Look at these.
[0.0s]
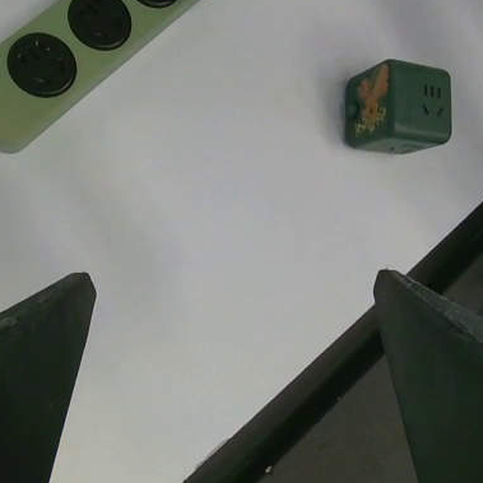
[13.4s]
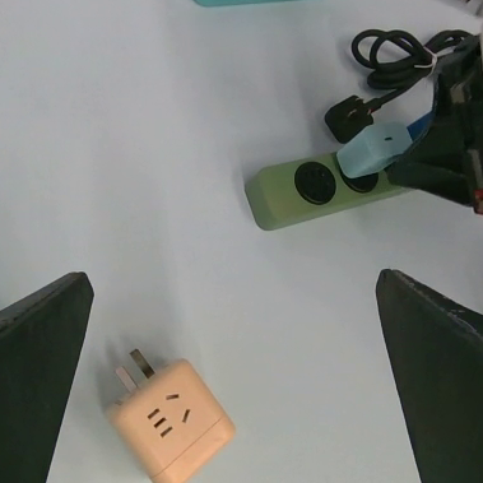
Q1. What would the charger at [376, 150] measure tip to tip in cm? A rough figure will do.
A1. 6

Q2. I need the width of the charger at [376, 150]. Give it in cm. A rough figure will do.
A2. 4

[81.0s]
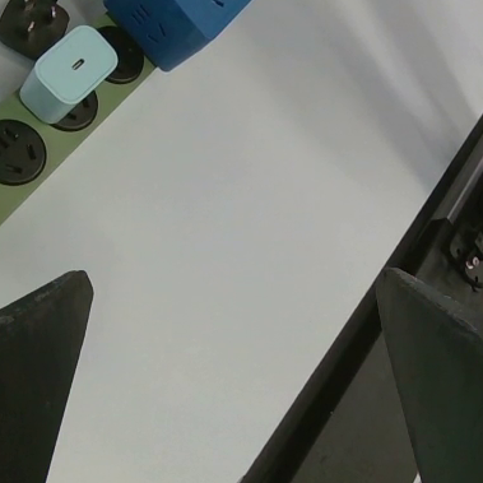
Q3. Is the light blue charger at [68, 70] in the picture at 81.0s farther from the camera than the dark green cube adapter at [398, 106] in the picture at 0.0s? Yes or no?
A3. No.

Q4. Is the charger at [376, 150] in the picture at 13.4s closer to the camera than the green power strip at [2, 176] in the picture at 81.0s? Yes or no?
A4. No.

